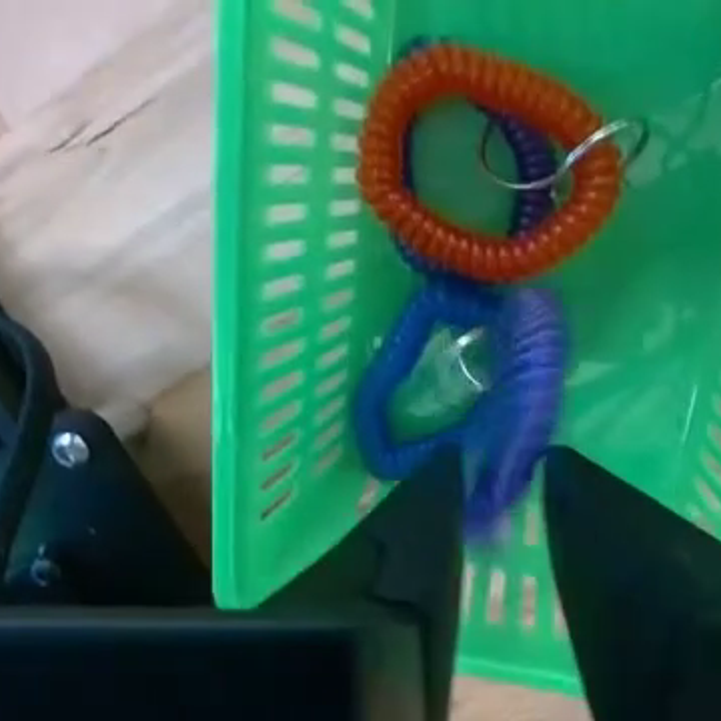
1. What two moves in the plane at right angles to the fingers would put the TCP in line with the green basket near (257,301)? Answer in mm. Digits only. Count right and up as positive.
-43, 26
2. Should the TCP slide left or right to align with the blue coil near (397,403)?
left
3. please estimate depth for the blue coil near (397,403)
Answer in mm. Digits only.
168
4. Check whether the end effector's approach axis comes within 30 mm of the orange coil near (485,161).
No
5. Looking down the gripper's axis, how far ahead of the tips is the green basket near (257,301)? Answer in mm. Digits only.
18
